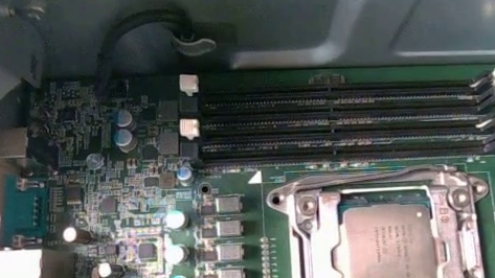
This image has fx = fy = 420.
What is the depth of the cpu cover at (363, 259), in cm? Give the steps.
True span ≈ 8.4 cm
Endpoints: (290, 265), (480, 251)
Span in the image = √((480 - 290)² + (265 - 251)²) = 191 px
Distance from the camera = focal length × true span / span in the image = 420 × 8.4 / 191 = 18.5 cm
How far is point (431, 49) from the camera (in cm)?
19.4
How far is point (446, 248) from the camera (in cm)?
18.1
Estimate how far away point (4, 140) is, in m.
0.16
